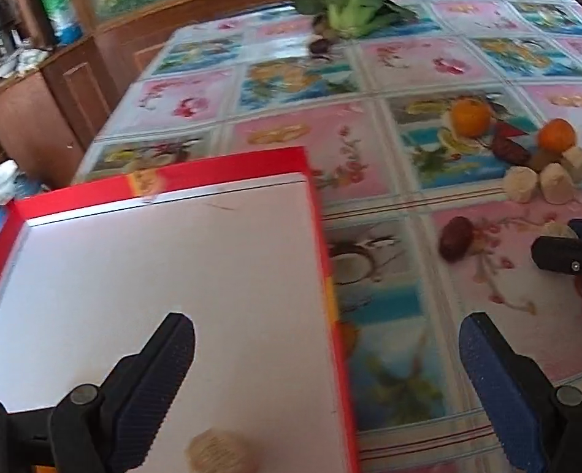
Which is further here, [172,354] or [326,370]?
[326,370]

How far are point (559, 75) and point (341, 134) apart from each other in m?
0.264

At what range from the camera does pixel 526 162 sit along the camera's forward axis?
8.76 inches

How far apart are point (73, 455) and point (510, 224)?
0.767ft

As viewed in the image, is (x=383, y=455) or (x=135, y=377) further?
(x=383, y=455)

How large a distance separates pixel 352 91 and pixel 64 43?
4.313 feet

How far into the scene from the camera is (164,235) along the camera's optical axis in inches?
9.59

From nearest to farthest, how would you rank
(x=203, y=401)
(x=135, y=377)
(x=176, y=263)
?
(x=135, y=377)
(x=203, y=401)
(x=176, y=263)

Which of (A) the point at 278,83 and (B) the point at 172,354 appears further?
(A) the point at 278,83

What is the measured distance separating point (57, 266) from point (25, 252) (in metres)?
0.050

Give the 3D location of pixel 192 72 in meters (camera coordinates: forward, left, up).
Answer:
(0.448, 0.133, 0.212)

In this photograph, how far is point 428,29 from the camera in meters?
0.426

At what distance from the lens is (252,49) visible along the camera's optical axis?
18.45 inches

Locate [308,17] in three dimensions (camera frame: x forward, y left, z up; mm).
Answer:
(516, -22, 339)

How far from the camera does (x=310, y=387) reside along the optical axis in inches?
6.39

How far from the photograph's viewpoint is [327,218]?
23.7cm

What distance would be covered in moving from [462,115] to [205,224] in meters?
0.201

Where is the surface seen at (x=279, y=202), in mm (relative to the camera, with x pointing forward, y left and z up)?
(247, 7, 22)

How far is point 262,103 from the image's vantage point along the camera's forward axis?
1.162 feet

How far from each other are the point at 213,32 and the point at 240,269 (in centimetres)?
50.2

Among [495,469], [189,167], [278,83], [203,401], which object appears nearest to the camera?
[495,469]

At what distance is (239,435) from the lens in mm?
151

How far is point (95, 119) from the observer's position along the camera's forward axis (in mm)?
1306
